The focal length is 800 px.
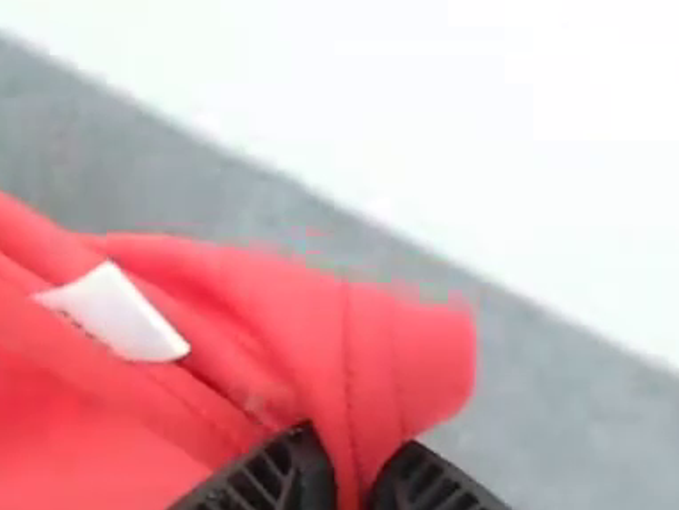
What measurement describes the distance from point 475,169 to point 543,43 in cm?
9.8

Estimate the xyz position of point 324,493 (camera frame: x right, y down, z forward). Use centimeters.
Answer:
(-0.2, 3.7, 12.3)

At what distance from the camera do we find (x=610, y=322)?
0.583 metres

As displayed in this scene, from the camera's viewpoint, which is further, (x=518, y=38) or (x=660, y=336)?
(x=660, y=336)

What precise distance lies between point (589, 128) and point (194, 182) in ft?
0.798

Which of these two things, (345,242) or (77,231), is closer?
(77,231)

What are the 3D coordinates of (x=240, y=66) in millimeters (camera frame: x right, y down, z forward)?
(-58, -112, 498)

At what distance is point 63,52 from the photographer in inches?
19.72

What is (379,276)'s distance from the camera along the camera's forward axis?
0.530m

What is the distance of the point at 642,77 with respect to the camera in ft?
1.507

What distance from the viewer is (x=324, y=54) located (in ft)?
1.587

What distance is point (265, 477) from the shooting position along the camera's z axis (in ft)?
0.394

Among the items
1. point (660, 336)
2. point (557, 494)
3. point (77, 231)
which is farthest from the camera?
point (660, 336)

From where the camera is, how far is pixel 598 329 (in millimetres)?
584

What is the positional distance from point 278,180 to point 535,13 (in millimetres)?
191

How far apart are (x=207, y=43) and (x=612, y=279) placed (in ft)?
1.040

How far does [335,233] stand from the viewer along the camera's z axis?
0.532 meters

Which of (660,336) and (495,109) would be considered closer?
(495,109)

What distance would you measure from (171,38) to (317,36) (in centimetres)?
8.6

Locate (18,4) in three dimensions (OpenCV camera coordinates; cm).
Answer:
(-18.1, -14.2, 48.7)

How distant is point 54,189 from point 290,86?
15.0 centimetres

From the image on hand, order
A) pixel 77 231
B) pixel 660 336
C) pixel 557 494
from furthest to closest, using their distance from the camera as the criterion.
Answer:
pixel 660 336, pixel 557 494, pixel 77 231

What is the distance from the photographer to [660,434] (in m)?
0.587
